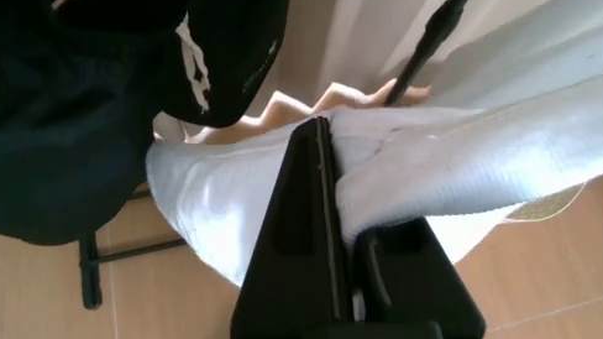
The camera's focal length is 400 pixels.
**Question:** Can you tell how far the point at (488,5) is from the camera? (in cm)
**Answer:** 101.7

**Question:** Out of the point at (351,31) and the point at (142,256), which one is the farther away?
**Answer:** point at (142,256)

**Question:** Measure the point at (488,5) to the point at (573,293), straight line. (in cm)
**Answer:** 92.1

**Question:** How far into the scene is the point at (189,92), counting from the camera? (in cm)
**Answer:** 50.1

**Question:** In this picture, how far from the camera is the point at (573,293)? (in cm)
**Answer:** 127.3

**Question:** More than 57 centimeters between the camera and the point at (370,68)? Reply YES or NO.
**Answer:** YES

